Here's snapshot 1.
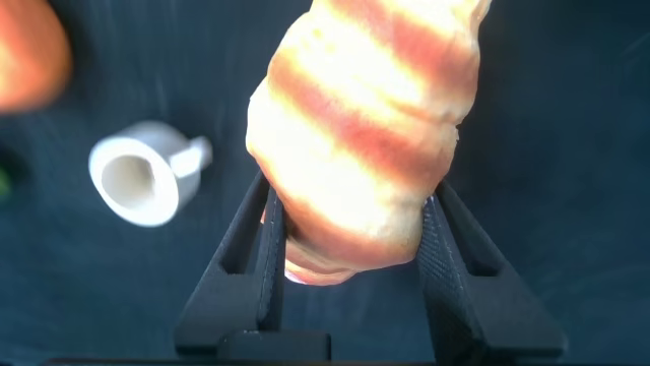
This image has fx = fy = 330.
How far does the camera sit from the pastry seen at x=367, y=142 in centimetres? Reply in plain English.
Looks like 8.4 centimetres.
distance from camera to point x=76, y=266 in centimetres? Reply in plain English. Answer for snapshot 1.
29.5 centimetres from the camera.
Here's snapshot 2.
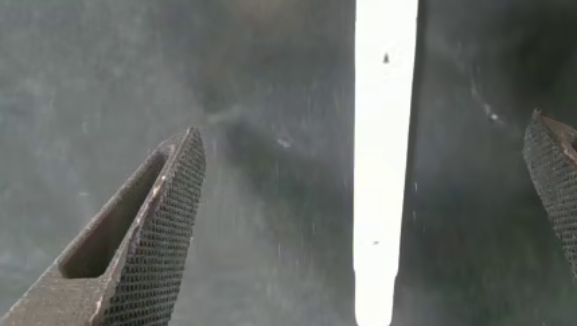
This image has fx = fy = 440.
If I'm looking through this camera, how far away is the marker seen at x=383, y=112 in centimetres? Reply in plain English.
It's 12.8 centimetres away.
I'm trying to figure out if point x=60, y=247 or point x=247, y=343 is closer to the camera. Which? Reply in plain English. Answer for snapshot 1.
It looks like point x=247, y=343 is nearer.
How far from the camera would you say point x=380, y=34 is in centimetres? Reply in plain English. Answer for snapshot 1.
I'd say 7.6 centimetres.
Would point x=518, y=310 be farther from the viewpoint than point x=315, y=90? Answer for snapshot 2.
yep
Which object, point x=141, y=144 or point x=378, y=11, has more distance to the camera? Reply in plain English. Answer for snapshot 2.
point x=141, y=144
